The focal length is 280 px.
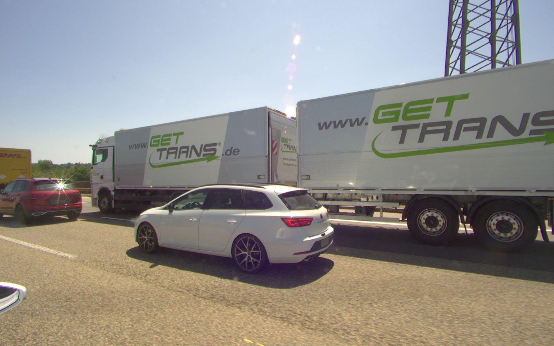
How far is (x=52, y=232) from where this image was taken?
830 cm

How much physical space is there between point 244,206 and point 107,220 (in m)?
8.65

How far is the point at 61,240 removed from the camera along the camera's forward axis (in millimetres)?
7289

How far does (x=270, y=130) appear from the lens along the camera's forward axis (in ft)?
28.2

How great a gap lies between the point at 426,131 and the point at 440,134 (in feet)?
0.95

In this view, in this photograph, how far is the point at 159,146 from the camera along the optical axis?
1135 cm

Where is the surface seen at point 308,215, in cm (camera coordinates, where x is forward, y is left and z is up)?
(456, -50, -57)

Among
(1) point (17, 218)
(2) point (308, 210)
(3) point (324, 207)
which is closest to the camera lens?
(2) point (308, 210)

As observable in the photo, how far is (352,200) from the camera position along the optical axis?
7756 mm

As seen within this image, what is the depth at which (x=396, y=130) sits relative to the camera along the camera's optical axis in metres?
6.72

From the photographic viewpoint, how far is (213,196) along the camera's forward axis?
5233 millimetres

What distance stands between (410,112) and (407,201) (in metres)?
2.07

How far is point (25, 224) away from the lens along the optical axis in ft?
32.6

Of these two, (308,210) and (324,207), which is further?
(324,207)

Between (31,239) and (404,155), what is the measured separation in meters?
9.64

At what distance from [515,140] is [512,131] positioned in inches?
7.4

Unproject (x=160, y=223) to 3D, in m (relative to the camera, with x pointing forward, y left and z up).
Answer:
(5.70, 2.34, -0.88)

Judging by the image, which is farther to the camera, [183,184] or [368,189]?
[183,184]

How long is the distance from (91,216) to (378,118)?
11826mm

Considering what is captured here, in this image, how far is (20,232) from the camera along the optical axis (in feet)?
27.5

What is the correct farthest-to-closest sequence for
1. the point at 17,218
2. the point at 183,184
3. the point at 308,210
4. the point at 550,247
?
the point at 17,218
the point at 183,184
the point at 550,247
the point at 308,210

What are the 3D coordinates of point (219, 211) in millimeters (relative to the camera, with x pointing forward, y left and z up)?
(5037, 1029, -561)

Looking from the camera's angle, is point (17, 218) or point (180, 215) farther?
point (17, 218)
